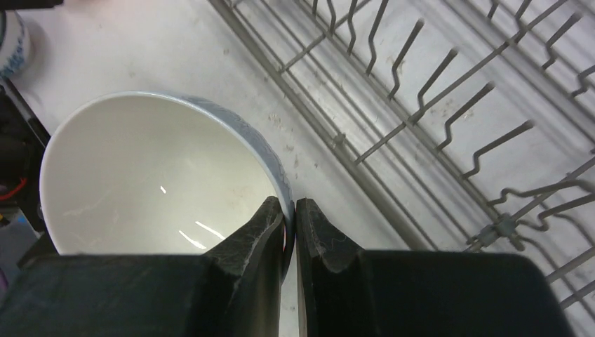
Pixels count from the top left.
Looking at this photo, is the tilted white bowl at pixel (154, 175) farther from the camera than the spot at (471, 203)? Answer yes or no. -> No.
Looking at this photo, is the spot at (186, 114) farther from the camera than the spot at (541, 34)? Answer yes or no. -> No.
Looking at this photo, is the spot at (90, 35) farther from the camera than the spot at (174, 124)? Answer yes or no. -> Yes.
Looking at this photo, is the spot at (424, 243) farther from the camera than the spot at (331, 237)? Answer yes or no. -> Yes.
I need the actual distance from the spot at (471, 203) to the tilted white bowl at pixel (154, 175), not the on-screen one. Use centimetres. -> 26.3 centimeters.
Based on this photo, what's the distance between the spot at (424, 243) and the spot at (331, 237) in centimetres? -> 22.4 centimeters.
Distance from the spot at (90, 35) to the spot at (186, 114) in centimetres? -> 35.5 centimeters.
